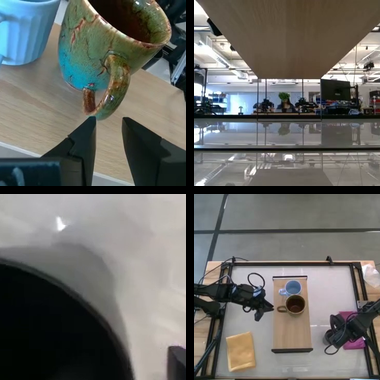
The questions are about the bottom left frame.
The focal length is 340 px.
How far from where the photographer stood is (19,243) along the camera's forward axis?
0.20 m

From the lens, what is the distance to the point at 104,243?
0.20m

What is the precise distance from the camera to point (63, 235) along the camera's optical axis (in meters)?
0.20

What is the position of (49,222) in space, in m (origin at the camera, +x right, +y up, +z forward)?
(-0.025, 0.037, 0.198)

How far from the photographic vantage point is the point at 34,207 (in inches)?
7.75

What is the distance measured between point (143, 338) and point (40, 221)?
93mm

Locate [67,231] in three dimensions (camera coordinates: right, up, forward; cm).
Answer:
(-1.4, 3.2, 19.8)

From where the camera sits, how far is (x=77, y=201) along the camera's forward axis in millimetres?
194

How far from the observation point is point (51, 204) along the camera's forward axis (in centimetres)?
19.6

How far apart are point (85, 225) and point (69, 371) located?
12.7 centimetres

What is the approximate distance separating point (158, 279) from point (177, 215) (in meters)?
0.04

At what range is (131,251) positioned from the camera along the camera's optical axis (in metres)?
0.20

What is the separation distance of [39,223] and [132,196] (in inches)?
2.19

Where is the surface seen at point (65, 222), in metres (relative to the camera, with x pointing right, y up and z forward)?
(-0.015, 0.037, 0.197)

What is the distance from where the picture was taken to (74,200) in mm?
194

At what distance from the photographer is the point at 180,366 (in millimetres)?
91
